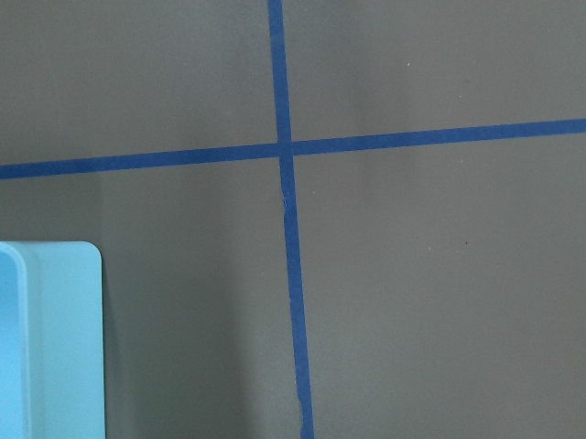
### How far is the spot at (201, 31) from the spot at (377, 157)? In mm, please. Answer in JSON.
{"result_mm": 159}

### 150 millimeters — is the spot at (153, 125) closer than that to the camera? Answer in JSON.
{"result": false}

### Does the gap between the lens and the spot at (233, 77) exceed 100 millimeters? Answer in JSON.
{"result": true}

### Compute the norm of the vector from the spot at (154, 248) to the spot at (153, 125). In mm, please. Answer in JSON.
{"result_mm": 90}

